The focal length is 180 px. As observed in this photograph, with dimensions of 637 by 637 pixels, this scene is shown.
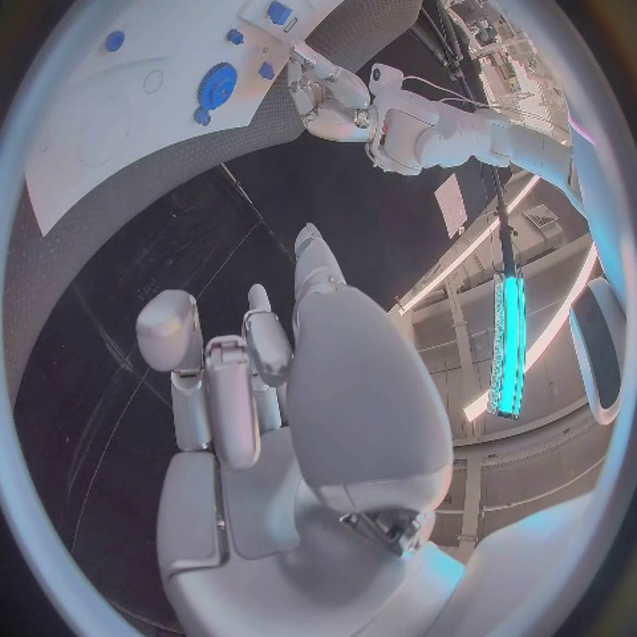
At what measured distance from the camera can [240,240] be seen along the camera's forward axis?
2.697 ft

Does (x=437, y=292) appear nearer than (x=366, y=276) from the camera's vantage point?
No

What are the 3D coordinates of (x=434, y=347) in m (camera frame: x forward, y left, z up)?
(2.491, -1.972, -0.380)

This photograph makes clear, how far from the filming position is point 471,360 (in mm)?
1720

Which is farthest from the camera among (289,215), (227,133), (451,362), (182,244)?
(451,362)

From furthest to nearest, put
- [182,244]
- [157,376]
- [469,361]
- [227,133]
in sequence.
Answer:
[469,361] > [182,244] > [157,376] > [227,133]

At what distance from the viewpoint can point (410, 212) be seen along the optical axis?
0.955 m

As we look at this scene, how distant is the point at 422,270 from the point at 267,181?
1.124 m

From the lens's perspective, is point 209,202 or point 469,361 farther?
point 469,361

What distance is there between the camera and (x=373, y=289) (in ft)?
3.922

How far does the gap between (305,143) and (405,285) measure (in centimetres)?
99.1

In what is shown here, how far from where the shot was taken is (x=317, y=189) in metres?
0.904

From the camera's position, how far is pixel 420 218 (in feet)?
3.169

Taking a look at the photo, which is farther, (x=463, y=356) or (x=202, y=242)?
(x=463, y=356)

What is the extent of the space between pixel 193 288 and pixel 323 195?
776 mm

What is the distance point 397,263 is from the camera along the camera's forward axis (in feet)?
3.647

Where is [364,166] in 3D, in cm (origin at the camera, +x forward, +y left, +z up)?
(84.5, -28.9, 68.3)

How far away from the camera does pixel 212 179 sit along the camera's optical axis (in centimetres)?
71.2

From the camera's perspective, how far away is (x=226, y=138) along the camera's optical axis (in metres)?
0.273

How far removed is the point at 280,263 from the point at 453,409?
2.844 meters

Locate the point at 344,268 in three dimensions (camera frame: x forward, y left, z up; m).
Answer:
(1.116, -0.201, 0.252)

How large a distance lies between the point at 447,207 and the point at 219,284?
142.4 cm

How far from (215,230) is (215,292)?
245 millimetres
